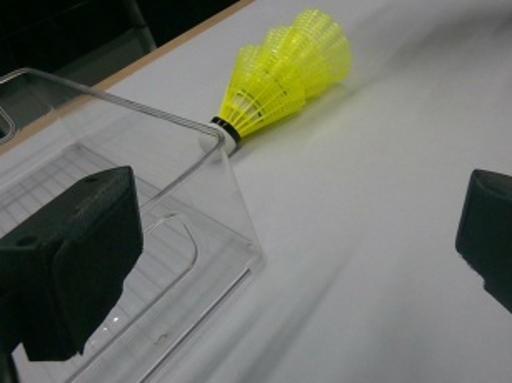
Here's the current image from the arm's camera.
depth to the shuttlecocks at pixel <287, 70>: 27 cm.
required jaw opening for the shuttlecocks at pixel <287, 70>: 6 cm.
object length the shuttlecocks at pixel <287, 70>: 11 cm.
